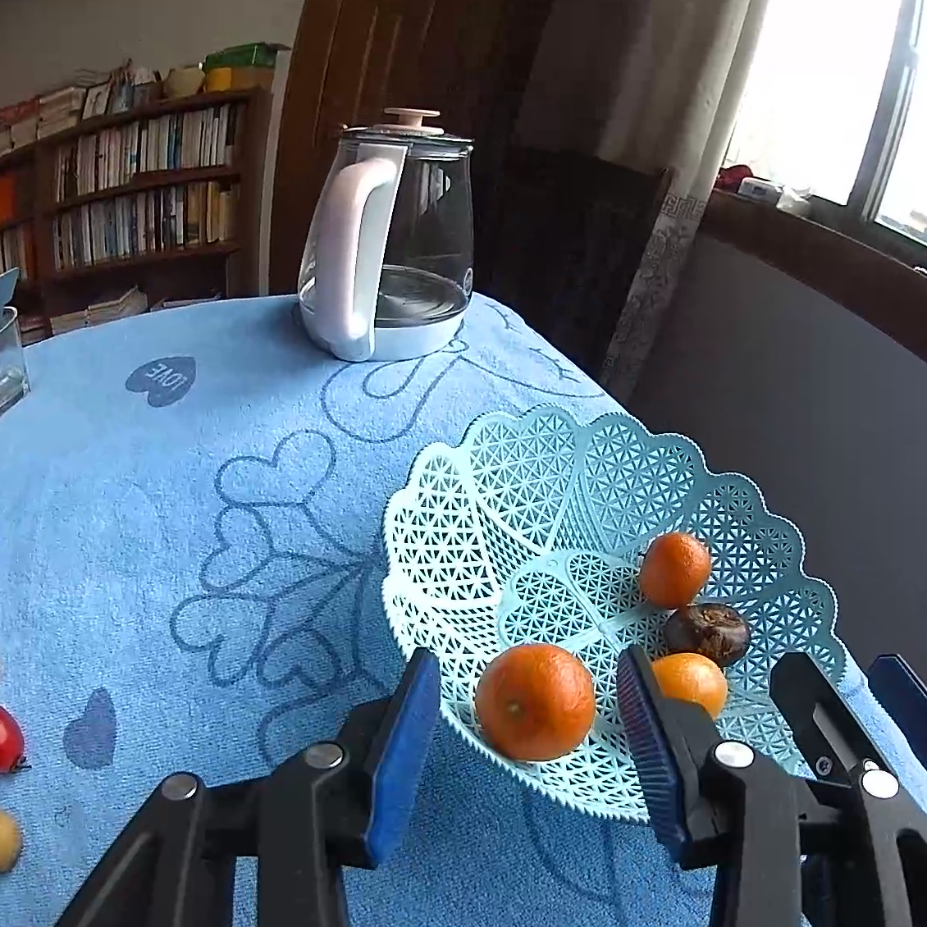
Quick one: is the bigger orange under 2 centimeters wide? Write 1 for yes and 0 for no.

0

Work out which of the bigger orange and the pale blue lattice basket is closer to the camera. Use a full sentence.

Out of the bigger orange and the pale blue lattice basket, closest to the camera is the bigger orange.

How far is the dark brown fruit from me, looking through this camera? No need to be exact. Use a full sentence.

Measured from the camera, the dark brown fruit is 21 centimeters away.

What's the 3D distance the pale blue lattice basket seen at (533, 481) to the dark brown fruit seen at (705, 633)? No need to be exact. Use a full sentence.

The straight-line distance between the pale blue lattice basket and the dark brown fruit is 12 centimeters.

